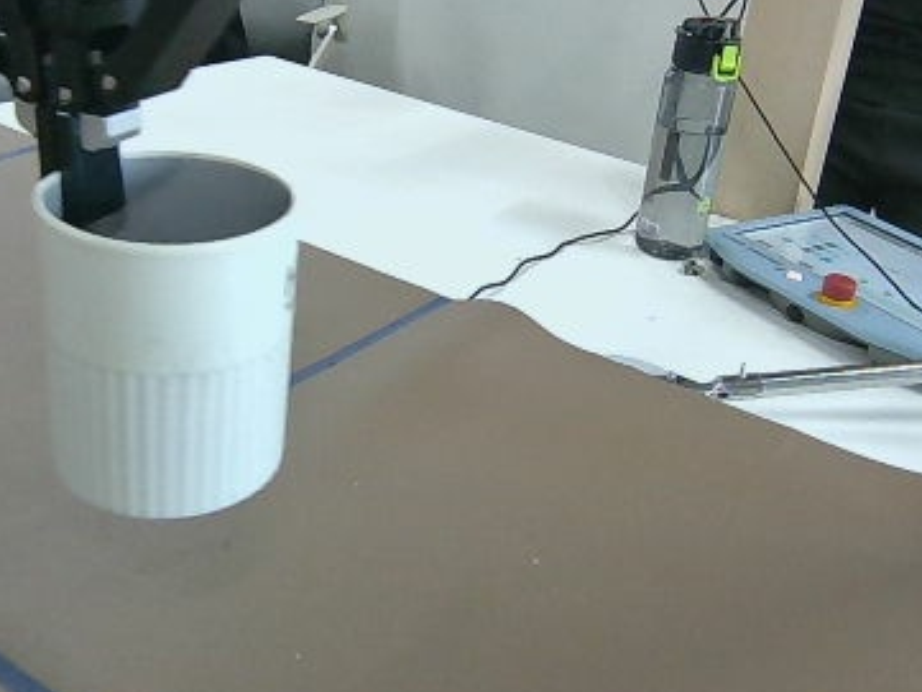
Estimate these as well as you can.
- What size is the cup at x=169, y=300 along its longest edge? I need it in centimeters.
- 11.7 cm
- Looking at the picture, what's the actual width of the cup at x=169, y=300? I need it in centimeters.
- 7.5 cm
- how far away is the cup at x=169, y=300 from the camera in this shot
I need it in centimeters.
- 34.5 cm
